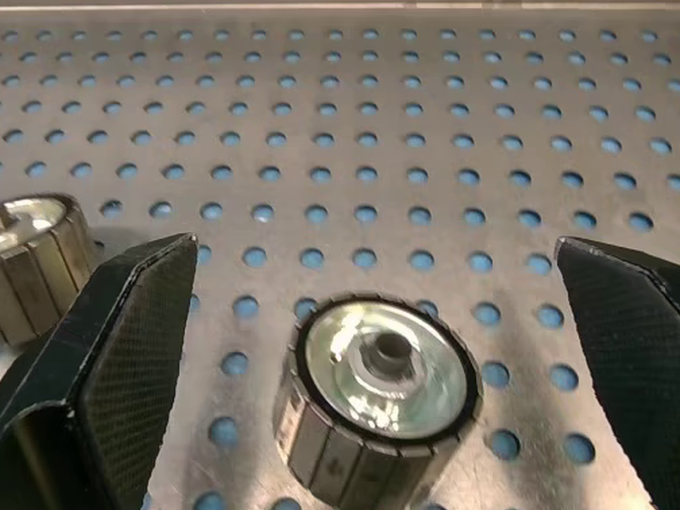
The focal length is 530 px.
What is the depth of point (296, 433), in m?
0.108
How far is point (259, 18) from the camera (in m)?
0.231
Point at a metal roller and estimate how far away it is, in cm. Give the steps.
Pixel: (378, 402)
Opposite edges: (311, 490), (424, 311)
Apparent size = sqrt((424 - 311)**2 + (490 - 311)**2) = 212 px
Physical size ~ 4.3 cm
Depth = focal length * physical size / apparent size = 530 * 4.3 / 212 = 10.8 cm
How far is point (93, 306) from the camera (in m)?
0.070
